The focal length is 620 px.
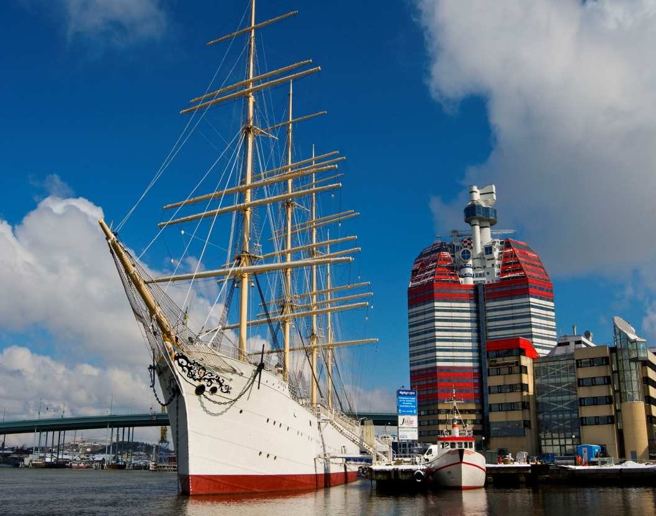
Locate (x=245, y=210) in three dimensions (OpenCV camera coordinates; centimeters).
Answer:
(-624, -361, 4678)

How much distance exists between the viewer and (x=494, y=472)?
58375 mm

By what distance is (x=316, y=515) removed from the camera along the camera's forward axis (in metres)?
30.3

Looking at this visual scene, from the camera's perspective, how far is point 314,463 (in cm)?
5066

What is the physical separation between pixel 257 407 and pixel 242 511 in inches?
376

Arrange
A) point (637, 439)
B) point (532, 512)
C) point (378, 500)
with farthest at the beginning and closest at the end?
1. point (637, 439)
2. point (378, 500)
3. point (532, 512)

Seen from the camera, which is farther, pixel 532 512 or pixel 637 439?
pixel 637 439

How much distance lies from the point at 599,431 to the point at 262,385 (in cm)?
5491

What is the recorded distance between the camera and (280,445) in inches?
1634

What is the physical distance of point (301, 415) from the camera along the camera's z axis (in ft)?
153

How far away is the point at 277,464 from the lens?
4094 centimetres

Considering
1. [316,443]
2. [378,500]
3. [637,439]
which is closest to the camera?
[378,500]

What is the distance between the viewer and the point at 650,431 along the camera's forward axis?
77.4 m

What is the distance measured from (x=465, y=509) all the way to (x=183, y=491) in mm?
16147

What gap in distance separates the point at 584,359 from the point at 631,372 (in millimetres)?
5498

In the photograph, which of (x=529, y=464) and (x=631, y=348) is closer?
(x=529, y=464)

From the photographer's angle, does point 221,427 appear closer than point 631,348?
Yes

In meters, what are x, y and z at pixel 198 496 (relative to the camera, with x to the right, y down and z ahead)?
(-7.34, 13.56, 35.19)

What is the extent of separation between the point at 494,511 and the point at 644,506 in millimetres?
9212

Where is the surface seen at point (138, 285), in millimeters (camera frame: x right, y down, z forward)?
(-10641, 1530, 34656)

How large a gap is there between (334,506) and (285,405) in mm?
8496

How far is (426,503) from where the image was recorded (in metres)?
38.5

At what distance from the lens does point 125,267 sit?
113 ft
